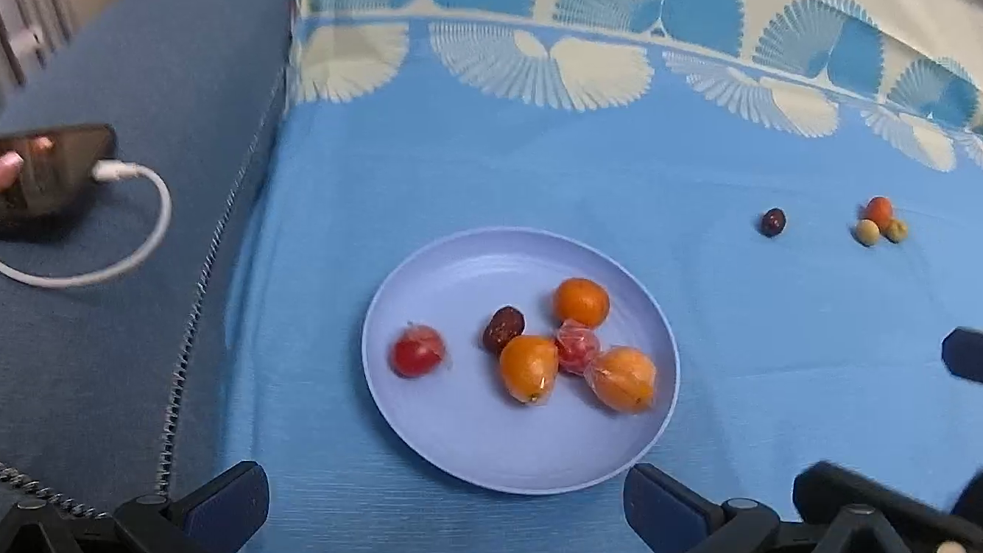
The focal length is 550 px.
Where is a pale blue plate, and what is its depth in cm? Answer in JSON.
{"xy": [456, 416], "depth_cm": 32.3}
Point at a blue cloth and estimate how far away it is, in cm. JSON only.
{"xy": [807, 336], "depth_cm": 37.2}
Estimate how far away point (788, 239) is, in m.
0.44
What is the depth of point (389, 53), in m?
0.58
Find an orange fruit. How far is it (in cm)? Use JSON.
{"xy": [578, 300], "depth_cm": 35.0}
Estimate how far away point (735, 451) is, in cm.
31.5
